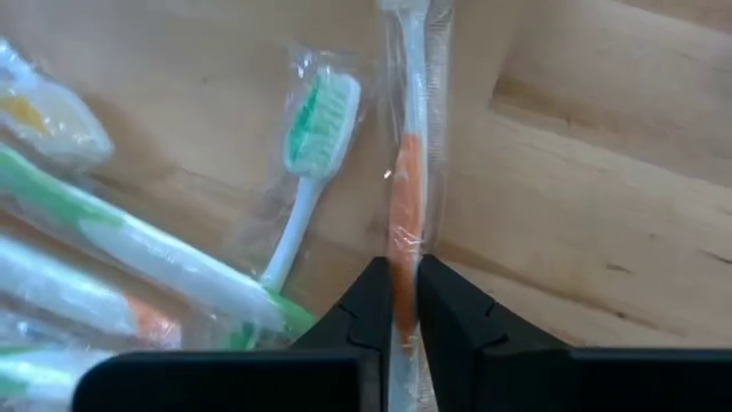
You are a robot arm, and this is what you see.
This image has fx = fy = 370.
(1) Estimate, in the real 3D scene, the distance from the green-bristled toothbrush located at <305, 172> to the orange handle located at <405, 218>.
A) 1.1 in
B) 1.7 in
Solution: A) 1.1 in
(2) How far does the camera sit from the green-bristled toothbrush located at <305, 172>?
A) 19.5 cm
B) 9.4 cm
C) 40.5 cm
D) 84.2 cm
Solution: B) 9.4 cm
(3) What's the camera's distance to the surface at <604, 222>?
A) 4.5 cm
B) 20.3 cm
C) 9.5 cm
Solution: C) 9.5 cm
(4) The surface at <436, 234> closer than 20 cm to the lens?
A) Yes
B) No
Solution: A) Yes
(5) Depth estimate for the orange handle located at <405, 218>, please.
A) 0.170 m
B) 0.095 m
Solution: B) 0.095 m
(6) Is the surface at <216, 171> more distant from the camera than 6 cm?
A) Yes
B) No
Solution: A) Yes
